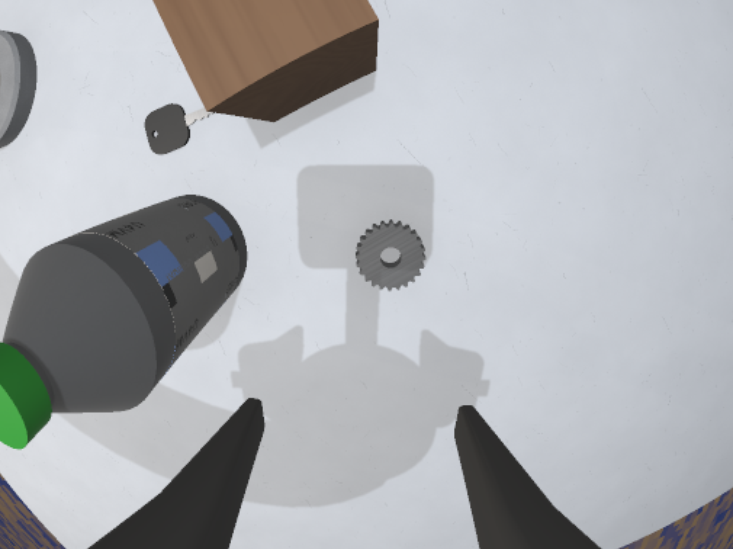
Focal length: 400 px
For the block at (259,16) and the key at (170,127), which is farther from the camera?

the key

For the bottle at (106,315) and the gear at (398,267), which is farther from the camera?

the gear

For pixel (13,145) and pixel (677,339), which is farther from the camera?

pixel (677,339)

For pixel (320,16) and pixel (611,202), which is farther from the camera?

pixel (611,202)

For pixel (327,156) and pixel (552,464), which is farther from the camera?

pixel (552,464)

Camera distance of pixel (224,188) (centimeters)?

approximately 21.5 centimetres

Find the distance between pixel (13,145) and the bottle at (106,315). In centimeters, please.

approximately 22.7 centimetres

